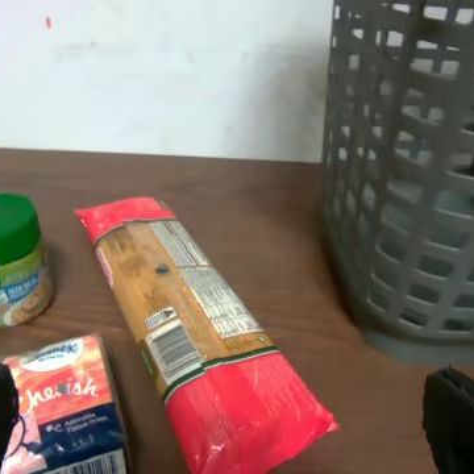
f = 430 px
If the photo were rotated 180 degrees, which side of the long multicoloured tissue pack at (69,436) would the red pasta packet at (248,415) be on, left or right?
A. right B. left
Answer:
B. left
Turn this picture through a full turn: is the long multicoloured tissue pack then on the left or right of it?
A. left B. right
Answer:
A. left
